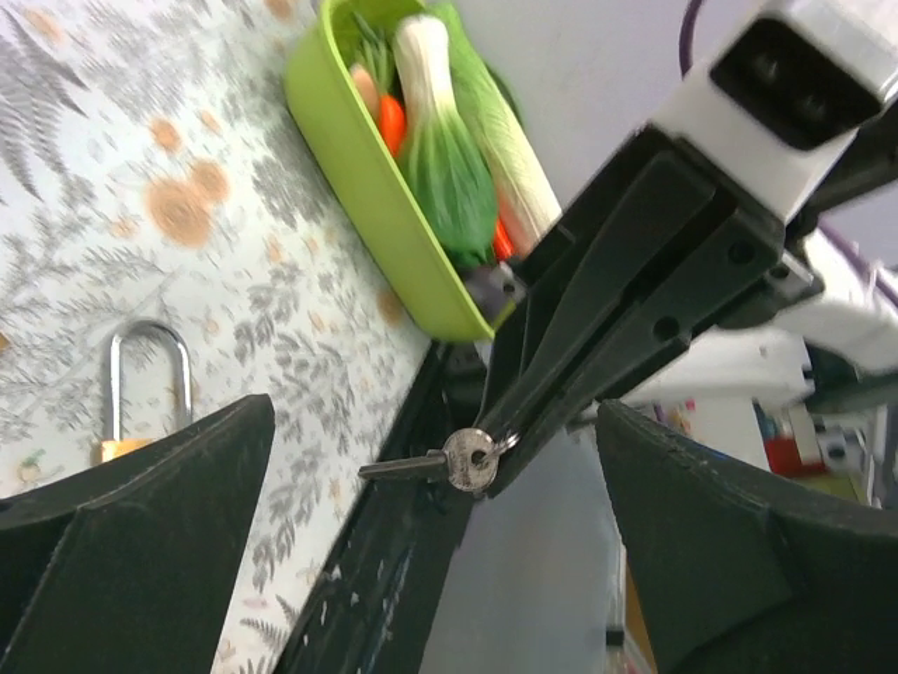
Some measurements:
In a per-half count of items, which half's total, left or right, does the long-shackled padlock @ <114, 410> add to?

Left

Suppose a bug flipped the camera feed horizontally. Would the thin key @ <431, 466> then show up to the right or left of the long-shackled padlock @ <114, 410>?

Left

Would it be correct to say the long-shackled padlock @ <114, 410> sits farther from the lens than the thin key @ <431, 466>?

Yes

